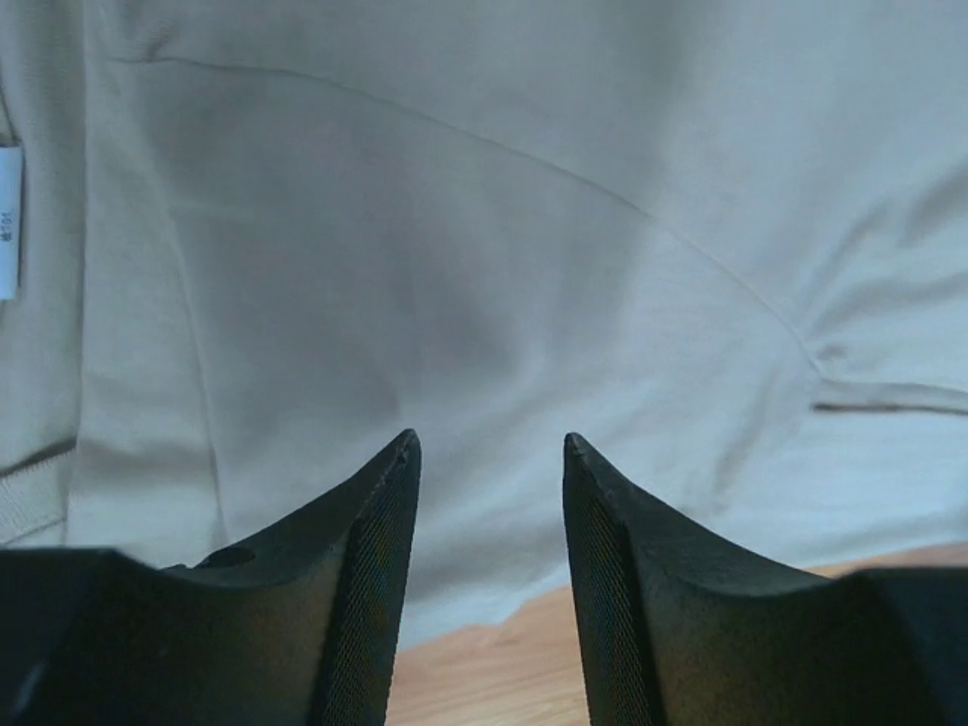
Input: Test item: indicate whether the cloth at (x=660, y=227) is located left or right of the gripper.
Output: Right, I think.
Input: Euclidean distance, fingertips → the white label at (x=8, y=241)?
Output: Close to 10.9 cm.
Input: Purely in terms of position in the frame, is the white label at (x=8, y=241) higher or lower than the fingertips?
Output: In the frame, the white label at (x=8, y=241) appears higher than the fingertips.
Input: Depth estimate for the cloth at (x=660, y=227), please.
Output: About 16.0 cm from the camera.
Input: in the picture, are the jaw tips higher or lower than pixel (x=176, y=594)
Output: In the picture, the jaw tips appear higher than pixel (x=176, y=594).
